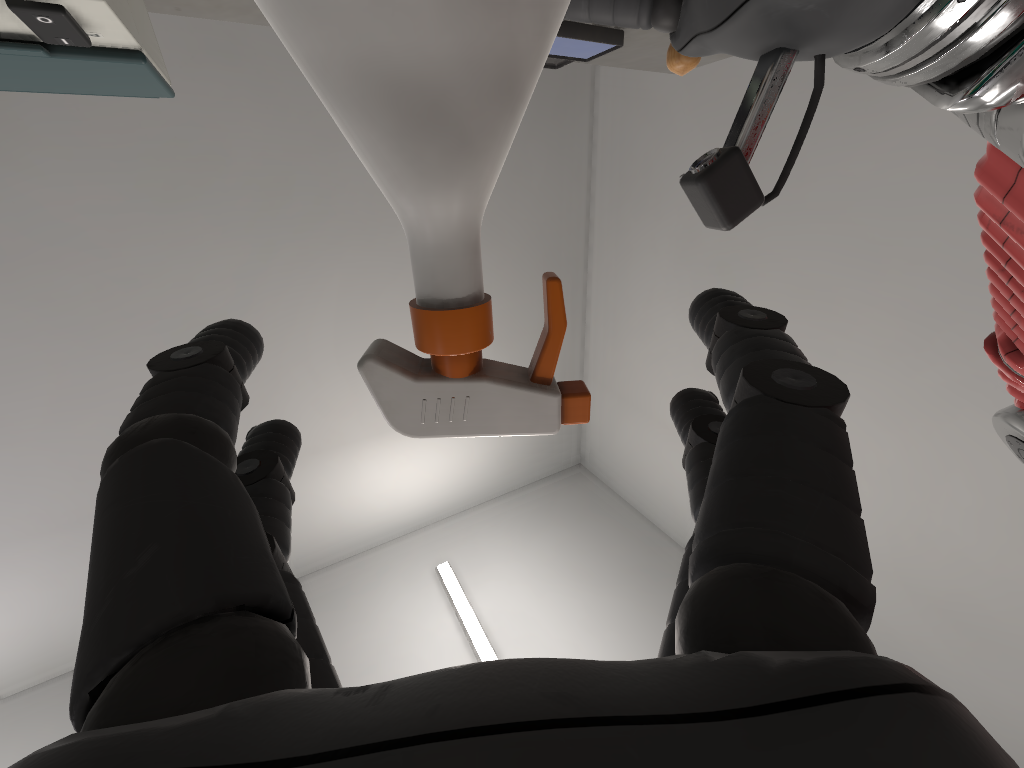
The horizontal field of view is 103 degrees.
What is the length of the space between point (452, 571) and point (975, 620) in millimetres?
1911

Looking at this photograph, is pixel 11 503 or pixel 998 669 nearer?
pixel 998 669

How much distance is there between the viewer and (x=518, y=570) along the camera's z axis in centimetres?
212.0

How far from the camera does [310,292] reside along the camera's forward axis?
1.681m

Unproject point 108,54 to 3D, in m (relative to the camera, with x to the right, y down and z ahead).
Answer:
(-0.241, -0.197, 0.242)

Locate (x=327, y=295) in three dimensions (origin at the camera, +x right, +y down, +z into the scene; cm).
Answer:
(-78.2, -37.5, 171.7)

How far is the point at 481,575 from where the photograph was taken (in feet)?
6.896

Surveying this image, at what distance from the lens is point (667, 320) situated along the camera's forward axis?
192.3 cm

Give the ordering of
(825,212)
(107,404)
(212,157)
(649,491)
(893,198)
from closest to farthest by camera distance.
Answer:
(893,198), (825,212), (212,157), (107,404), (649,491)

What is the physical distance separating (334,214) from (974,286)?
2032mm

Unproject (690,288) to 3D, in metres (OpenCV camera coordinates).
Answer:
(0.781, -0.418, 1.771)

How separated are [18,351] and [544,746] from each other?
6.821 feet

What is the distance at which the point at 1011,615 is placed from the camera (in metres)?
1.128

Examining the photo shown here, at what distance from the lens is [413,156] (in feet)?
0.408

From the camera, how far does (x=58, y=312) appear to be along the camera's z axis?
52.70 inches

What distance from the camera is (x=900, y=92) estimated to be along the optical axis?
1.069 m

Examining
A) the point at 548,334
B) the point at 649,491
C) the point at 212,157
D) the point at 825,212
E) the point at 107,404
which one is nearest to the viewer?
the point at 548,334

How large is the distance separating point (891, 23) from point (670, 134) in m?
1.886

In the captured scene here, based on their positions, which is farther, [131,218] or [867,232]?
[131,218]

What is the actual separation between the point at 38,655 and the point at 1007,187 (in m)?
2.903

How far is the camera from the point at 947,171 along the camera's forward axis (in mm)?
1030

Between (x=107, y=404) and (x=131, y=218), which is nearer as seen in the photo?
(x=131, y=218)

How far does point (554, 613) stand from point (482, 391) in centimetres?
204.5
